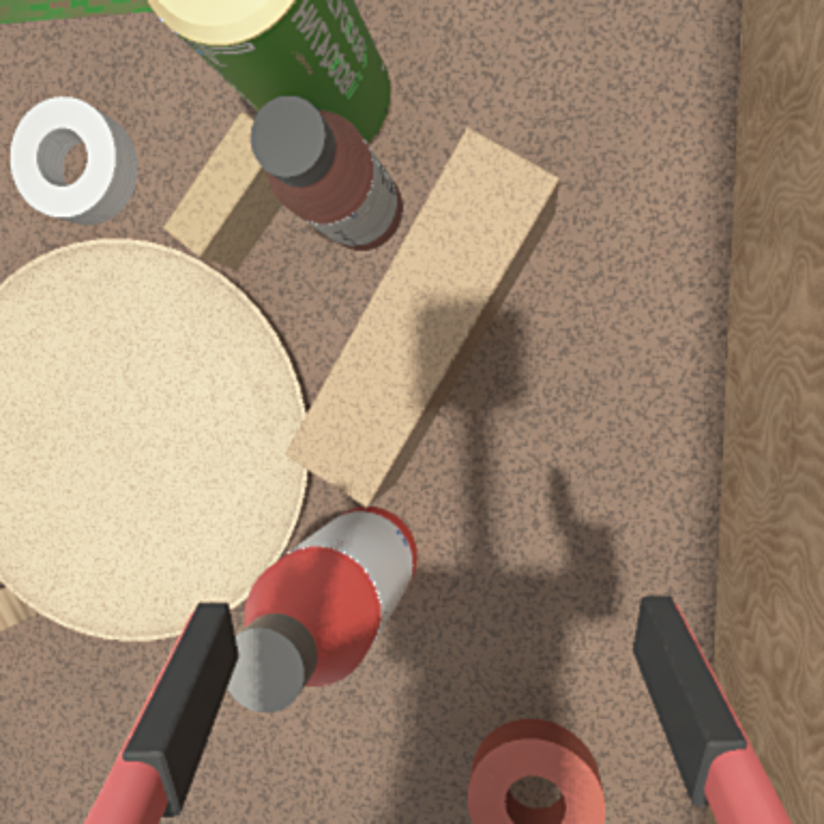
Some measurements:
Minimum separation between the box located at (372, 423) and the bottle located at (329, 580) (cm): 1.5 centimeters
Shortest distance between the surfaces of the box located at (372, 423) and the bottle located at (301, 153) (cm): 2.4 centimeters
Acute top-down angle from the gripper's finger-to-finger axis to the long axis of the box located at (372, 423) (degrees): 59 deg
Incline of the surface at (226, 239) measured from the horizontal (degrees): 89 deg
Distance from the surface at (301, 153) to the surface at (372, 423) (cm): 11.5 centimeters
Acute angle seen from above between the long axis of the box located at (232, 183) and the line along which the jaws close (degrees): 51 deg
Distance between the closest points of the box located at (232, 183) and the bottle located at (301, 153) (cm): 1.5 centimeters
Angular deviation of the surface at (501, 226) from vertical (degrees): 90 deg
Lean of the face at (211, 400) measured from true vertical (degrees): 90 deg
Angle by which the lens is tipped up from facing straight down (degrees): 12 deg
